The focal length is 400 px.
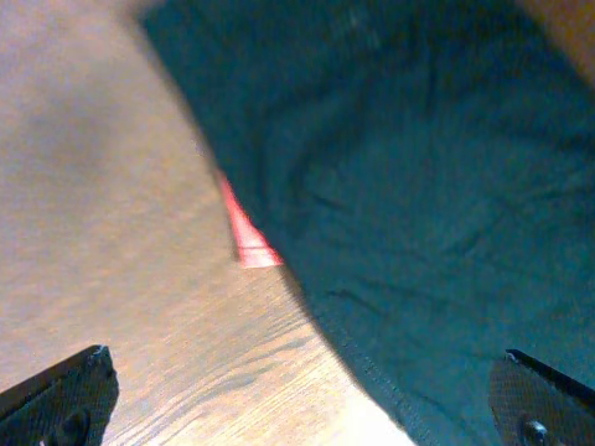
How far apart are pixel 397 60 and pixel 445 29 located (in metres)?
0.044

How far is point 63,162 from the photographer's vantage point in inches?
12.75

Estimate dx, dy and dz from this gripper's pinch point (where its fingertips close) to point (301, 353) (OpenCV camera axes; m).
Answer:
(0.003, 0.071, 0.229)

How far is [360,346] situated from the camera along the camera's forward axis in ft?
1.026

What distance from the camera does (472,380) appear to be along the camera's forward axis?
313 millimetres

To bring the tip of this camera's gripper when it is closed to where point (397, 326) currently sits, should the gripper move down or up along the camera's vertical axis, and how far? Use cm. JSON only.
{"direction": "down", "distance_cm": 4.6}

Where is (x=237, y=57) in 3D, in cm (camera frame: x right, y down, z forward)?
(-4.7, -12.8, 31.1)

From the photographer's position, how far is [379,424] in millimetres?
324

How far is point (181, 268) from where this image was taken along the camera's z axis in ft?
1.062

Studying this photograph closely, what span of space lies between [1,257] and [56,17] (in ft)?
0.651

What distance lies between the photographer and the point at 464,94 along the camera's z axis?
0.990 ft

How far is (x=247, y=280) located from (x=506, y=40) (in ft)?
0.896

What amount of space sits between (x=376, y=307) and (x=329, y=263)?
2.00 inches

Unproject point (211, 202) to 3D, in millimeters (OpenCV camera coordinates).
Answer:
(-69, -16, 325)

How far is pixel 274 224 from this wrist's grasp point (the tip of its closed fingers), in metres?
0.215

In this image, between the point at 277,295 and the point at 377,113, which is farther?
the point at 277,295

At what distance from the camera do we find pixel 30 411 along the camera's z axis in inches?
2.62

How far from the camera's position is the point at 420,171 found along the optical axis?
0.997 feet

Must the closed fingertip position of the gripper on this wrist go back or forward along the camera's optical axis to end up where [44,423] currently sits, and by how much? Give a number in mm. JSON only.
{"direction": "back", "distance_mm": 25}

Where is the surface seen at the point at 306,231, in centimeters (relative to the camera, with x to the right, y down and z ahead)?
(0.7, 0.6, 30.6)

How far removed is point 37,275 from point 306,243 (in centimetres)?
21.7

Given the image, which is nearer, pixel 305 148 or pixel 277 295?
pixel 305 148

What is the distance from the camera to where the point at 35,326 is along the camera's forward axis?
321 mm

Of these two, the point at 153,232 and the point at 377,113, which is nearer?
the point at 377,113

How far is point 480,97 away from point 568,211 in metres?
0.111
